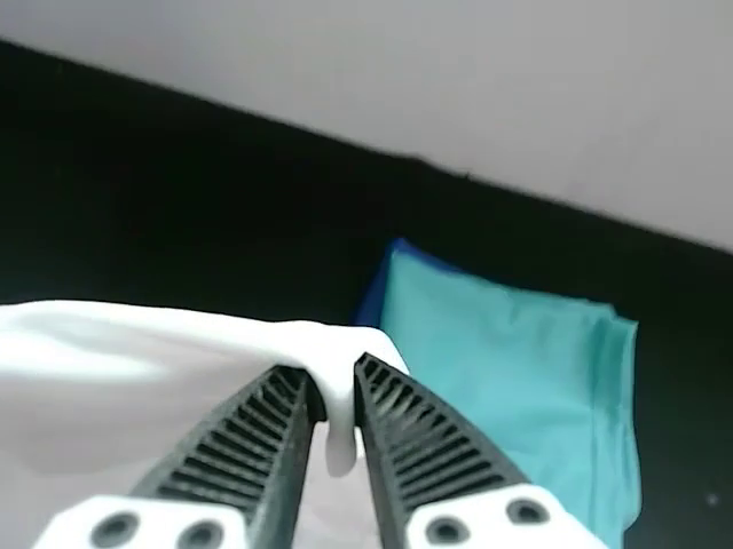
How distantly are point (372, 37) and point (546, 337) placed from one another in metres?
0.230

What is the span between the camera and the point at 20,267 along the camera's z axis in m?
0.306

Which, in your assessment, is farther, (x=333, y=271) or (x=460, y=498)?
(x=333, y=271)

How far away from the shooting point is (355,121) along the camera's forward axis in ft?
1.346

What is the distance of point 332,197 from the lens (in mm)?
403

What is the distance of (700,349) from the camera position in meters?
0.417

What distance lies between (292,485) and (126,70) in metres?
0.400

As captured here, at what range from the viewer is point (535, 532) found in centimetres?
7.3

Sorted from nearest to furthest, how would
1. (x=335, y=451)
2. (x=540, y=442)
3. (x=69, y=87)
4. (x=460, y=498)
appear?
1. (x=460, y=498)
2. (x=335, y=451)
3. (x=540, y=442)
4. (x=69, y=87)

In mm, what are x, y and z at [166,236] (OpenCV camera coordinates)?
(-142, -26, 345)

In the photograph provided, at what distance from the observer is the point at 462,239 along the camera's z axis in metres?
0.416

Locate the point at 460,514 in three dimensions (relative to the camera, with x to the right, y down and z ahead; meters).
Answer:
(0.012, 0.035, 0.076)

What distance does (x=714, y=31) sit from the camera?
314 millimetres

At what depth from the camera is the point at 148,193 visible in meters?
0.359

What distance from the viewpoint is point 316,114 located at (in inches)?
16.11

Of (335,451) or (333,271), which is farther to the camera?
(333,271)

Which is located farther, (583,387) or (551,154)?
(551,154)

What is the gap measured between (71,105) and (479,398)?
0.354 m

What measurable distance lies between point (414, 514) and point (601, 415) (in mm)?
267

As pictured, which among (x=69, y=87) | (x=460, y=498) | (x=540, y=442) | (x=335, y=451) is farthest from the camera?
(x=69, y=87)

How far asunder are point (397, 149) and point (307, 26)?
4.74 inches

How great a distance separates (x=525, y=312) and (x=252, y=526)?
28.7 centimetres

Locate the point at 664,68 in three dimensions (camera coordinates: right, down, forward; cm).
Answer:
(18.7, -13.6, 34.0)
